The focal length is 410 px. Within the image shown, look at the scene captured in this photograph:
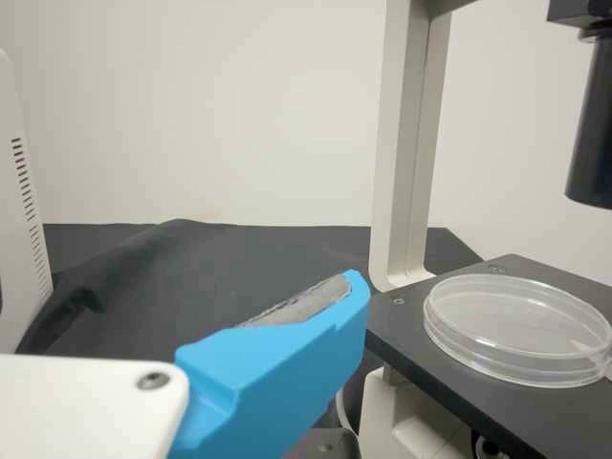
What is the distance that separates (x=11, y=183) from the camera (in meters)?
0.51

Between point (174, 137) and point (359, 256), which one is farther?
point (174, 137)

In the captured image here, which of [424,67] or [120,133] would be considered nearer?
[424,67]

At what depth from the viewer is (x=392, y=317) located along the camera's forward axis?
9.74 inches

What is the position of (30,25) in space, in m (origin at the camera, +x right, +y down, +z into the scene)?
(-0.650, -0.478, 0.988)

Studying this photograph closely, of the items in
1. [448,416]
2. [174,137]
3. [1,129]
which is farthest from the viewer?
[174,137]

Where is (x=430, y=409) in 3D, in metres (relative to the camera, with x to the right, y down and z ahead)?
(0.085, 0.124, 0.287)

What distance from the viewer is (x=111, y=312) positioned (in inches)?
24.73

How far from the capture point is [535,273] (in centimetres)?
30.9

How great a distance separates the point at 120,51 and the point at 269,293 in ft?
2.34

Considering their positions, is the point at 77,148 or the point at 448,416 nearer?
the point at 448,416

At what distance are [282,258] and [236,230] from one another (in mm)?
217

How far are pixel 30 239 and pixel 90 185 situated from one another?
604 millimetres

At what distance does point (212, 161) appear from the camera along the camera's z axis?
106.0 centimetres

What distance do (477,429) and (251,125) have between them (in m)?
0.94

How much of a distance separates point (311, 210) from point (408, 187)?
2.560 feet

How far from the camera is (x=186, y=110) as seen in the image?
1.03 meters

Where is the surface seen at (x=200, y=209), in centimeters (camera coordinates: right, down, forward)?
(-28.2, -4.9, 110.4)

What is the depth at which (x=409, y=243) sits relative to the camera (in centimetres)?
31.9

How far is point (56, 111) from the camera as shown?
104.8 centimetres

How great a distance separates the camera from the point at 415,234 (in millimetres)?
320

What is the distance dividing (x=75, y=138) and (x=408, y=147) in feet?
3.38

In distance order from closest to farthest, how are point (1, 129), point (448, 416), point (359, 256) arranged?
point (448, 416) < point (1, 129) < point (359, 256)
